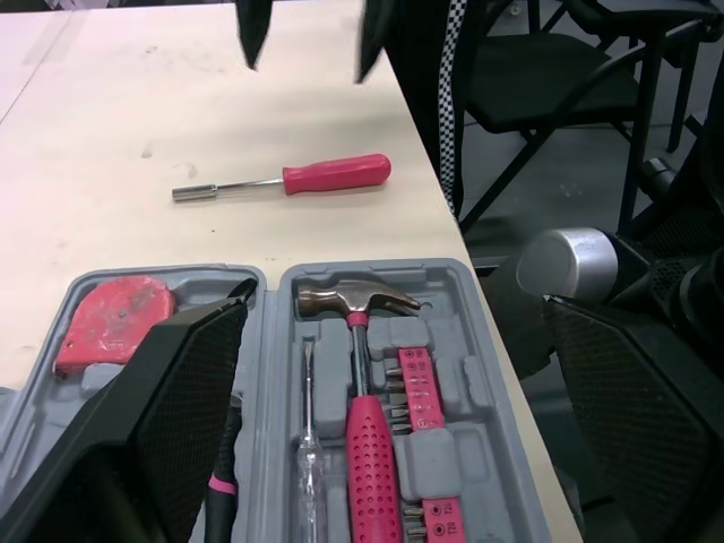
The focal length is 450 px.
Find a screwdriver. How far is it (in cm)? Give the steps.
Position in the image: (368, 170)
Edge pixels: (173, 198), (391, 167)
Span in pixels = √((391 − 173)² + (198 − 167)²) = 220 px
Physical span ≈ 16.9 cm
Distance = focal length × physical span ÷ span in pixels = 450 × 16.9 ÷ 220 = 34.6 cm
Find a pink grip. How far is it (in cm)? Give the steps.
Position in the image: (370, 455)
Edge pixels: (348, 472), (393, 468)
Span in pixels = √((393 − 348)² + (472 − 468)²) = 45 px
Physical span ≈ 2.1 cm
Distance = focal length × physical span ÷ span in pixels = 450 × 2.1 ÷ 45 = 21.0 cm
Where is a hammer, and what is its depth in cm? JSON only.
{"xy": [353, 299], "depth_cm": 26.5}
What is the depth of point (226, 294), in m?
0.277
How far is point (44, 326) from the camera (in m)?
0.269
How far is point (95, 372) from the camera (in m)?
0.231
